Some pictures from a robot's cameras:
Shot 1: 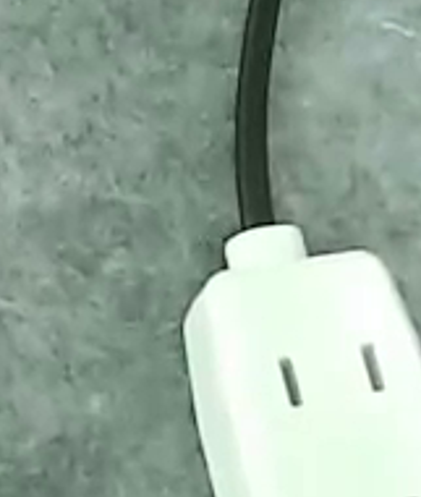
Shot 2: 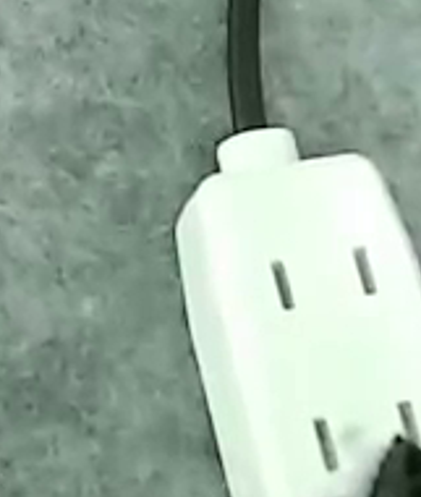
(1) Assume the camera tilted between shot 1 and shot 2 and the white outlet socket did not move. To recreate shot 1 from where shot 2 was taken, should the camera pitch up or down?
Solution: up
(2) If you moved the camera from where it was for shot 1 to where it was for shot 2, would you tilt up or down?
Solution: down
